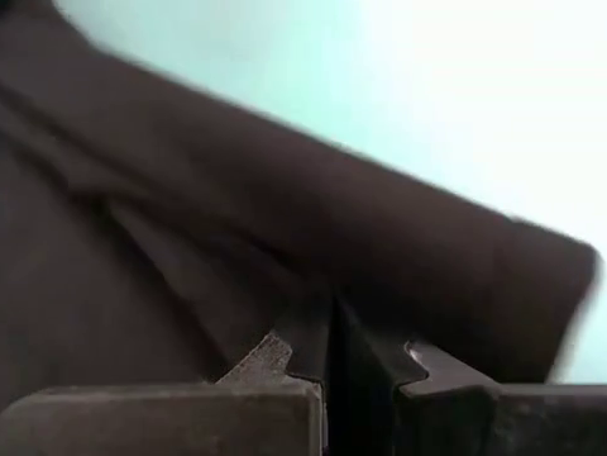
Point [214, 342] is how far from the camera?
13.0 cm

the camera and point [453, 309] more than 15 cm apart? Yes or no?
No

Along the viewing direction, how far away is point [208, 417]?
3.5 cm

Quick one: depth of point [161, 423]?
3.5 cm

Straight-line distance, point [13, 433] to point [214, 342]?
9.7 cm

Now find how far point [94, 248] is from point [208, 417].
12.4 cm

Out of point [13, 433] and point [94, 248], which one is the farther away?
Point [94, 248]

